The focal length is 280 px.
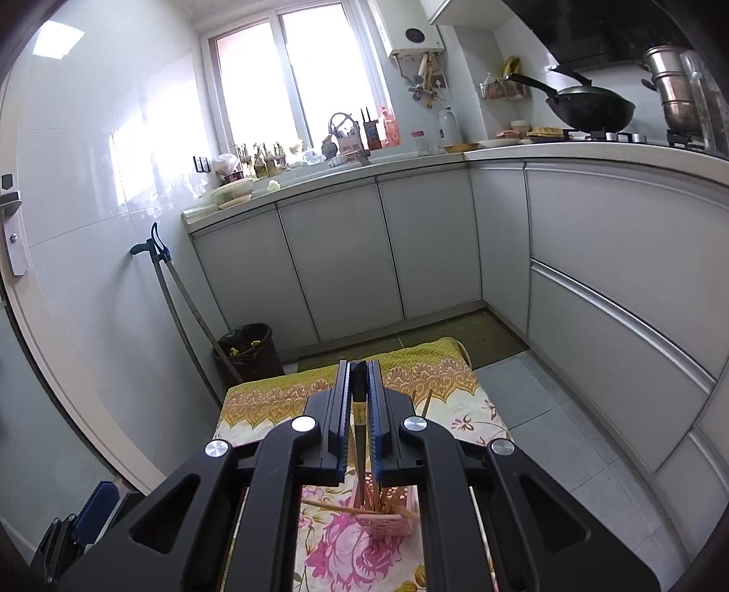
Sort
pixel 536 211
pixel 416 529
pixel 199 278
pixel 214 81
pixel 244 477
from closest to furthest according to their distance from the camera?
pixel 244 477, pixel 416 529, pixel 536 211, pixel 199 278, pixel 214 81

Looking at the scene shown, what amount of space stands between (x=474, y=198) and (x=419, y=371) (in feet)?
2.74

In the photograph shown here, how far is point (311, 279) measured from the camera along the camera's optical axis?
1157mm

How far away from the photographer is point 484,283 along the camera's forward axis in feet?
4.07

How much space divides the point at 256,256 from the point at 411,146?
3.559 ft

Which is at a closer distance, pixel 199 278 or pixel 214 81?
pixel 199 278

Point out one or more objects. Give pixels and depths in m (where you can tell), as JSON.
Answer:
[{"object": "holder", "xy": [387, 519], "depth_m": 0.268}, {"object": "dark chopstick", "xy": [360, 449]}]

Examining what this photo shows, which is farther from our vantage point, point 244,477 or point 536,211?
point 536,211

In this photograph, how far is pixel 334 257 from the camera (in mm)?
1132

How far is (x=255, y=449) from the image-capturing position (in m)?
0.07

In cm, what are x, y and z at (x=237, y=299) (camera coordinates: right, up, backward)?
(-53.5, 0.8, -115.5)

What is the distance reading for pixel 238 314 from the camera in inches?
46.65

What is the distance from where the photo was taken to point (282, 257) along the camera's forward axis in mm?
1106

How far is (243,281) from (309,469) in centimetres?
117.3

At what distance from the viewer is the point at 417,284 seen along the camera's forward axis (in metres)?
1.23

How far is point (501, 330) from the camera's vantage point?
115.6 centimetres

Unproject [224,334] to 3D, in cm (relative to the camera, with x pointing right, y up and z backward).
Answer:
(-60.9, -15.3, -116.4)

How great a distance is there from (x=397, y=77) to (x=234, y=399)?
1784 millimetres
